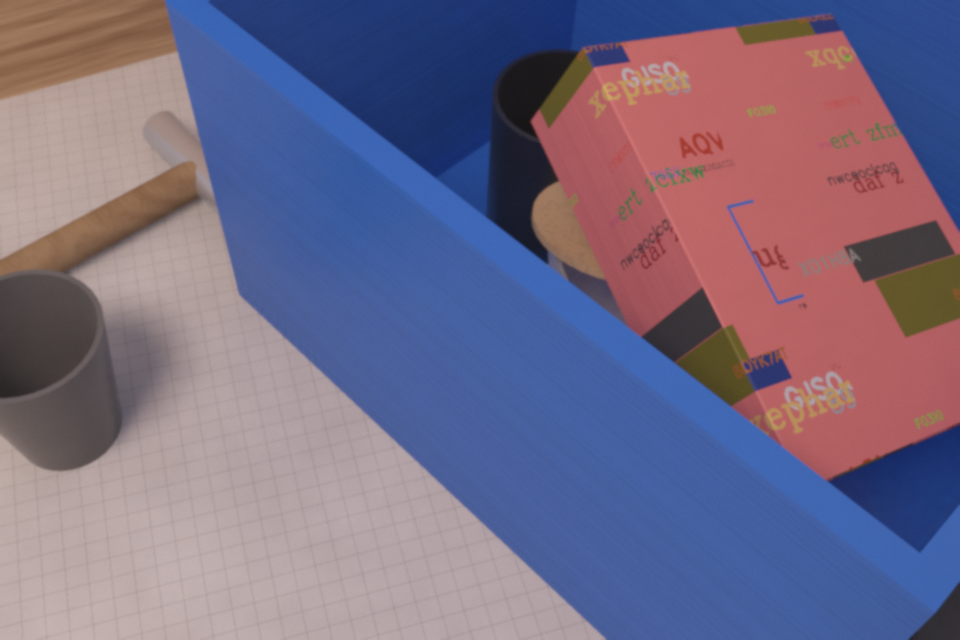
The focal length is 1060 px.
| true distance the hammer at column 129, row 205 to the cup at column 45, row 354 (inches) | 4.8 |
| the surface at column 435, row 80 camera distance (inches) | 25.7 |
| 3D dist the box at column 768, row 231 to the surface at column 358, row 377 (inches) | 9.6 |
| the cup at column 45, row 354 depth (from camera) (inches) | 23.4 |
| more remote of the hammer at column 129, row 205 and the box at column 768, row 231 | hammer |
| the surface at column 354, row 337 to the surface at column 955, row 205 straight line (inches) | 13.3 |
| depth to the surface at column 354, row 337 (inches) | 21.9 |
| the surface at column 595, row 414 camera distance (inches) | 16.2 |
